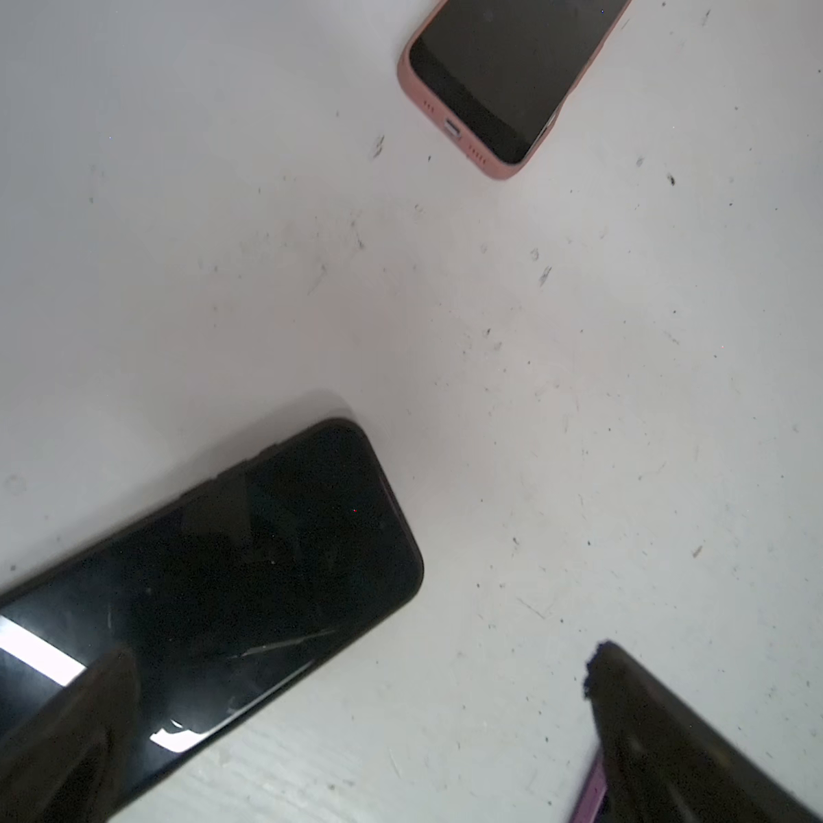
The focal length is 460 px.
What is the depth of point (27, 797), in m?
0.065
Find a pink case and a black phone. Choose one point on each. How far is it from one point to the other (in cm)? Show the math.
Pink case: pixel (501, 77), depth ≈ 21.9 cm
Black phone: pixel (182, 598), depth ≈ 15.8 cm
Offset in the image plane ≈ 24.2 cm
Depth offset = 21.9 − 15.8 = 6.1 cm
Distance = √(offset in the image plane² + depth offset²) = √(24.2² + 6.1²) = 25.0 cm
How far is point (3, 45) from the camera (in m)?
0.164
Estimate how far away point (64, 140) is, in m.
0.167
